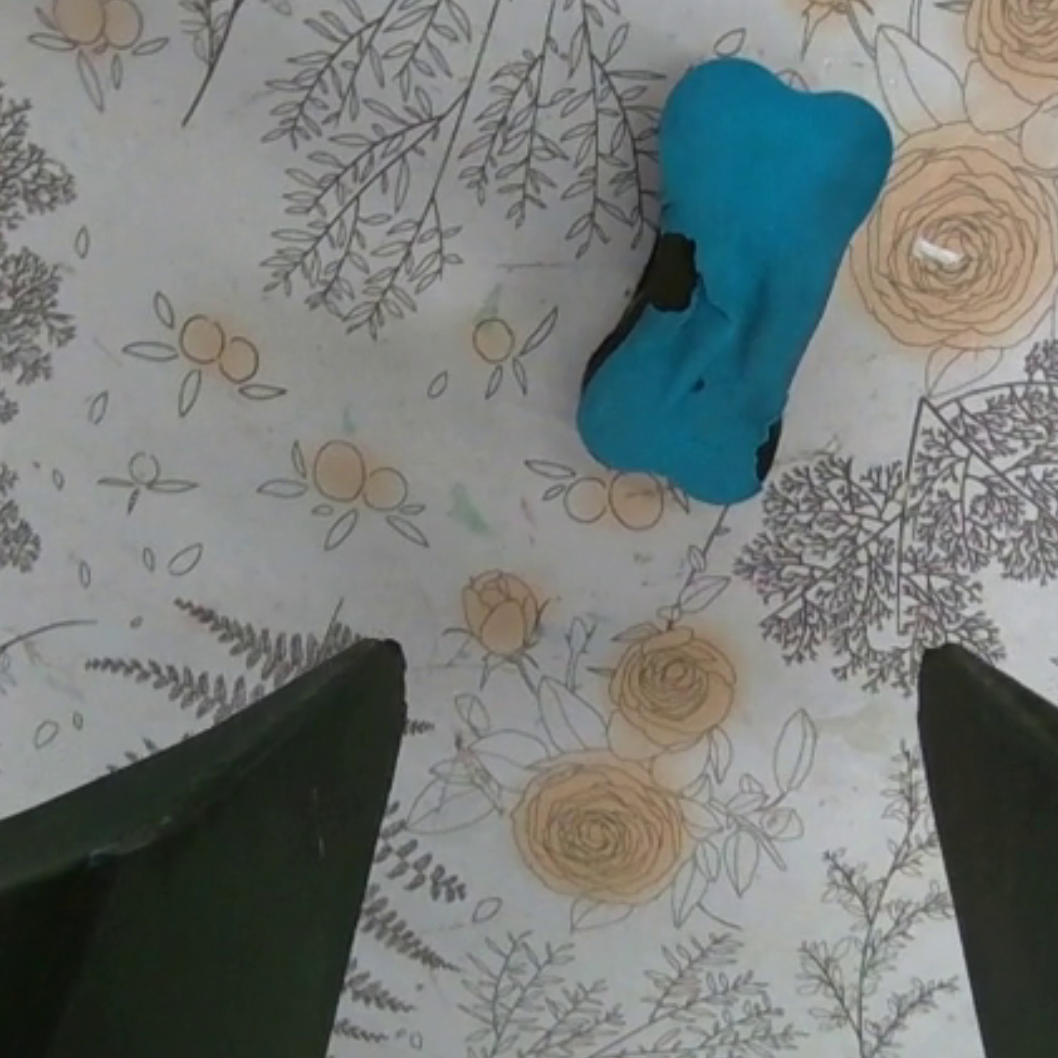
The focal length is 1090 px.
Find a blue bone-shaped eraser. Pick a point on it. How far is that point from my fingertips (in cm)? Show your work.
Where the fingertips would meet: at (658, 659), depth ≈ 14.9 cm
Blue bone-shaped eraser: at (772, 149), depth ≈ 17.1 cm
Forward = object depth - fingertip depth = 17.1 - 14.9 = 2.2 cm
Right of the fingertips ≈ 1.8 cm
Down from the fingertips ≈ -7.8 cm
Straight-line distance = √(forward² + right² + down²) = √(2.2² + 1.8² + (-7.8)²) = 8.3 cm
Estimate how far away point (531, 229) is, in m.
0.200
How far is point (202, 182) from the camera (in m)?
0.200
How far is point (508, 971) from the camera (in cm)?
25.7
